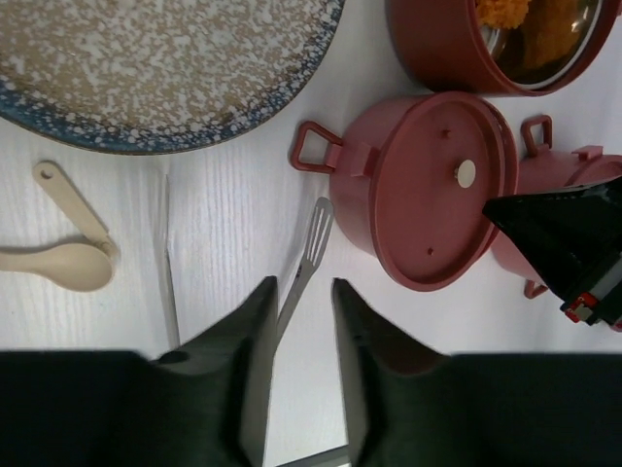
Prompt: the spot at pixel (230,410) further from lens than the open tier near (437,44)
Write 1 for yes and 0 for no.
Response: 0

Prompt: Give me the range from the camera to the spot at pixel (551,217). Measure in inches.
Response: About 8.8in.

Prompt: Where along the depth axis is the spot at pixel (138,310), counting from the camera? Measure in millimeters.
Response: Close to 283mm.

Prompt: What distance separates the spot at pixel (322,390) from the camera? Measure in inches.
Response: That's 14.8in.

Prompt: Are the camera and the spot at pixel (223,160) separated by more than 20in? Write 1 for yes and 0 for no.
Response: 0

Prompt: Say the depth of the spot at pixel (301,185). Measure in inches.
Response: Close to 12.2in.

